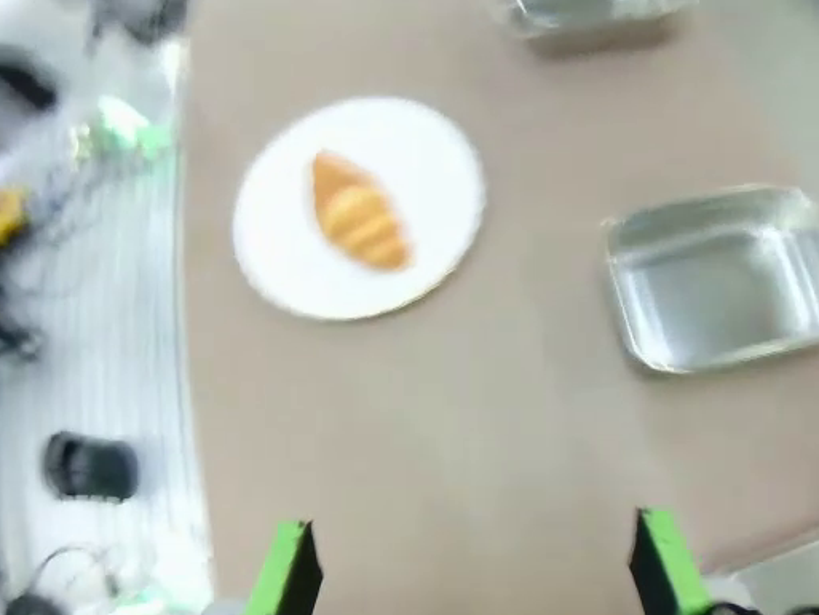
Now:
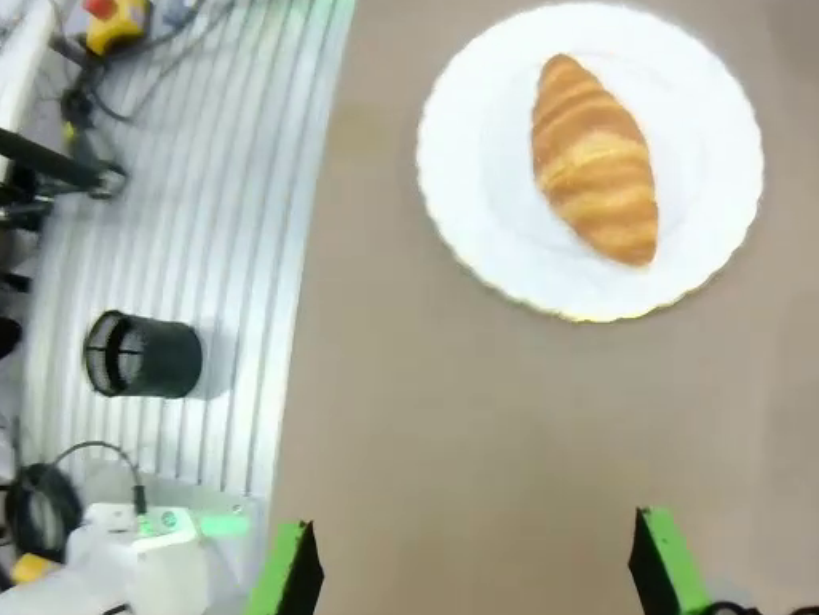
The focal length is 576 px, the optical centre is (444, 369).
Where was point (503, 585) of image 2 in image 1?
[383, 528]
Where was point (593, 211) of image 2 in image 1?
[360, 240]
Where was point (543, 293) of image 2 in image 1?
[345, 308]
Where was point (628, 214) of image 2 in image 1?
[382, 234]
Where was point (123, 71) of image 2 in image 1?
[25, 253]
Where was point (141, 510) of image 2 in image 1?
[116, 595]
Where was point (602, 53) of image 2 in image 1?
[353, 136]
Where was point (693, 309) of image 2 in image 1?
[456, 284]
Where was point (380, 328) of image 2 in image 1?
[247, 371]
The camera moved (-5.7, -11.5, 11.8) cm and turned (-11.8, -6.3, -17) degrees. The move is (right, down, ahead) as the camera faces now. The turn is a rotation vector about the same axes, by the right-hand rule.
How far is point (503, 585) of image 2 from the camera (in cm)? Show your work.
In image 1: (383, 528)
Lens distortion: too large to triangulate
Estimated depth ≈ 34.5 cm
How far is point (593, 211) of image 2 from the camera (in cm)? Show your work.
In image 1: (360, 240)
Lens distortion: small
With the camera's turn undone = (360, 240) rotated by (11.8, 6.3, 17) degrees = (482, 99)
Shift in y = 99 − 211 = -112 px
Pixels from centre = 99 − 369 = -270 px
Depth = (focal length × move down − pixels from centre × move ahead) / shift = (576 × (-11.5) − (-270) × 11.8) / (-112) = (-6624 − (-3186)) / (-112) = -3438 / (-112) = 30.7 cm
